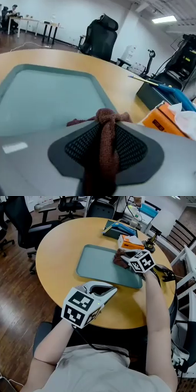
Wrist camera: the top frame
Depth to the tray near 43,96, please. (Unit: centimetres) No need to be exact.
Approximately 17 cm.
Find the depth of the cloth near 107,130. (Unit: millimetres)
Approximately 105 mm.
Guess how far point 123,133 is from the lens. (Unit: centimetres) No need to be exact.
Approximately 9 cm.
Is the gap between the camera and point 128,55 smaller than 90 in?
No.
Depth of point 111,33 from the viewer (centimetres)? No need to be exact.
Approximately 101 cm.
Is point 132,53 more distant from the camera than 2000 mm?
Yes.
